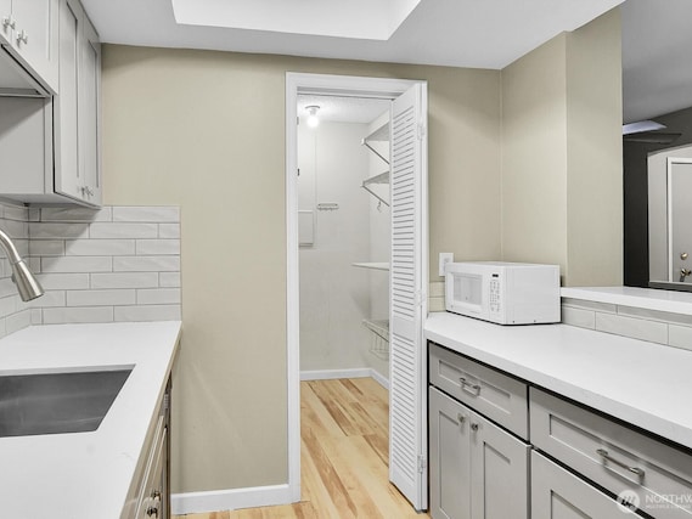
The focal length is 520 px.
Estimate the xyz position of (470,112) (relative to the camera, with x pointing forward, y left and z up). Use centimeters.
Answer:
(274, -65, 77)

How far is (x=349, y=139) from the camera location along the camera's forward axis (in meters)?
4.88

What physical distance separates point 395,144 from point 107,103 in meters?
1.38

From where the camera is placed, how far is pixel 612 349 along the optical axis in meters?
1.75

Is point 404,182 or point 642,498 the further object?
point 404,182

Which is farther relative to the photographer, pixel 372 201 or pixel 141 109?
pixel 372 201

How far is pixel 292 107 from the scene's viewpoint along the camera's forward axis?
2.53m

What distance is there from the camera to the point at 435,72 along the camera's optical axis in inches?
106

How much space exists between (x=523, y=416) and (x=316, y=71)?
6.03 feet

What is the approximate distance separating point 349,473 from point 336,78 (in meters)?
2.08

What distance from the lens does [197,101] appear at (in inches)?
96.2

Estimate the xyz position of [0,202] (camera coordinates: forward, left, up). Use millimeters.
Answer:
(1967, 1314, 218)

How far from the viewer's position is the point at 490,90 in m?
2.76

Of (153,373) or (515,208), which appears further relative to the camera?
(515,208)

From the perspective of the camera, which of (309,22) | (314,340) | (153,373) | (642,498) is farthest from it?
(314,340)

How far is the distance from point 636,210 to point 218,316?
6.66ft

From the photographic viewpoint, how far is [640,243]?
245 cm

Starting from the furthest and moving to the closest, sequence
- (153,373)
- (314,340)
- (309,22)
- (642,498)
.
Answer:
(314,340), (309,22), (153,373), (642,498)

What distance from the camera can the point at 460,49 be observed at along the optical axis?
247 cm

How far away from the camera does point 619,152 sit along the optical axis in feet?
7.76

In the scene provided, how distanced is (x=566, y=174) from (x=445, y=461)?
1.34 m

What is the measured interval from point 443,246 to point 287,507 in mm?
1495

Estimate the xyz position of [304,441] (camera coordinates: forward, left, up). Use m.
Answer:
(3.31, 0.26, -1.16)
